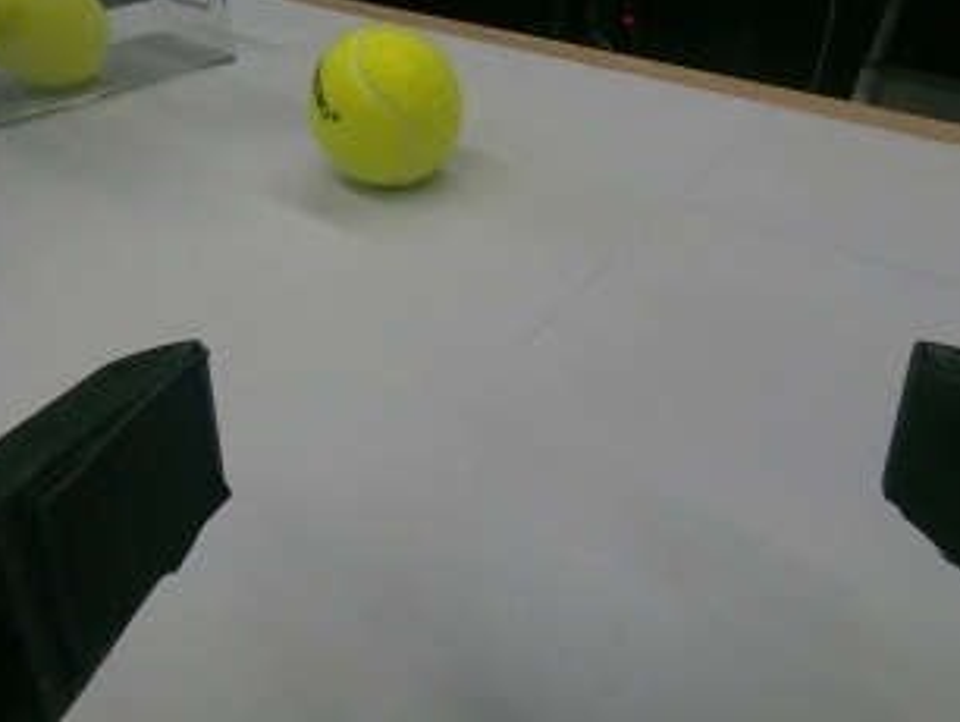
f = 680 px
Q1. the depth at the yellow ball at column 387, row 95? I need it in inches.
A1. 10.5 inches

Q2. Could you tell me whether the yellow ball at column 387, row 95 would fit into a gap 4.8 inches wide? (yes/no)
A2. Yes

